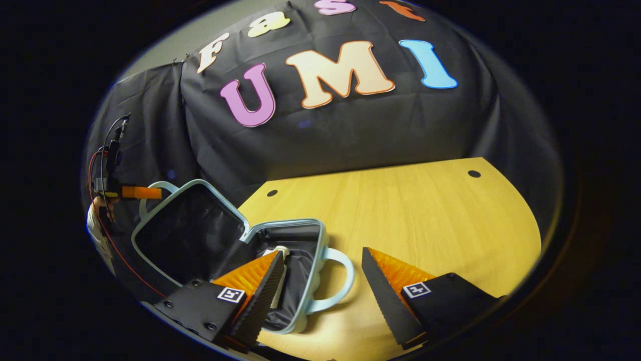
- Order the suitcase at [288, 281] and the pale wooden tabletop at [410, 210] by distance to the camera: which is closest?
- The suitcase
